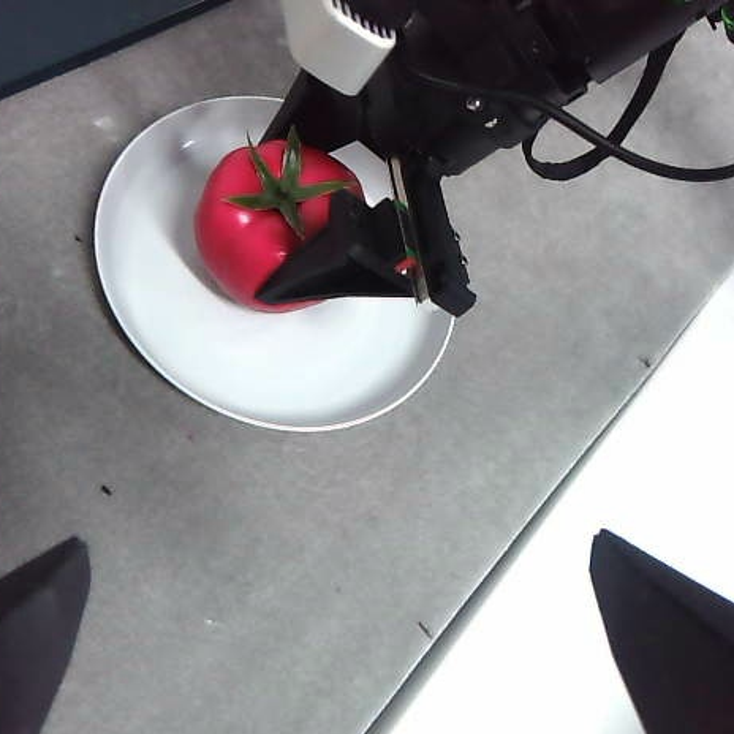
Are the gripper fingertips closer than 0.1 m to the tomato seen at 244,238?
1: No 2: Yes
1: No
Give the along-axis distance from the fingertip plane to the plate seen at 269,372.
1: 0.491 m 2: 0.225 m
2: 0.225 m
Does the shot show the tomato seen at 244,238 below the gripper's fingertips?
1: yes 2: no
2: no
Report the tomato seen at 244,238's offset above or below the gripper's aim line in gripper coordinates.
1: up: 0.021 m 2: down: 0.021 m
1: up: 0.021 m
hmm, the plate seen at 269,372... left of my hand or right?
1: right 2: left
2: left
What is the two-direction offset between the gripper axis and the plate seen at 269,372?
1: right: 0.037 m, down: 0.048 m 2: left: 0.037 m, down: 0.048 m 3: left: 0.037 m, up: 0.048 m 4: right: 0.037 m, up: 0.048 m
2: left: 0.037 m, down: 0.048 m
